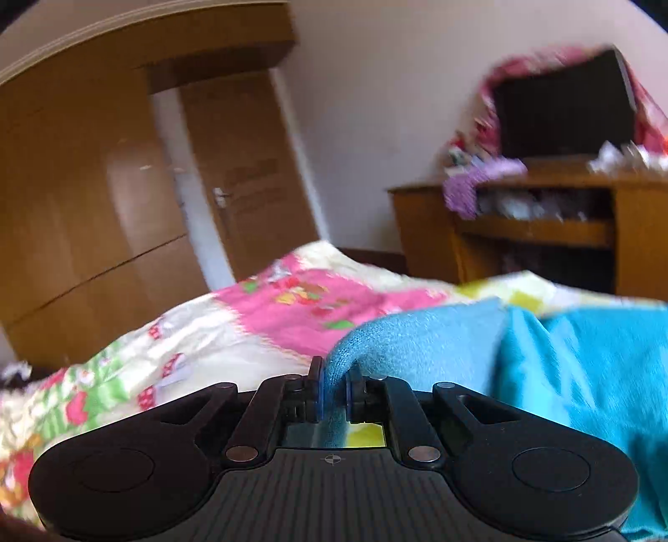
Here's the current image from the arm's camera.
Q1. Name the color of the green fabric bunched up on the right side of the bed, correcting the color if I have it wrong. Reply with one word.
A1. Blue

Q2. between pixel <409, 102> and the wooden side table located at <543, 234> which is further from camera
A2. Pixel <409, 102>

Q3. Estimate the camera's range to pixel <92, 310>.
A3. Approximately 1.58 metres

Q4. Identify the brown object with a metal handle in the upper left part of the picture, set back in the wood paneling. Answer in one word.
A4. Door

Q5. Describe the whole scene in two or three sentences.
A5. A black gripper points across a bed covered with a colorful floral sheet and a bright blue fabric. Behind the bed, a dark screen draped with pink cloth sits on a wooden desk against a pale wall. Brown wood paneling and a closed door are on the left.

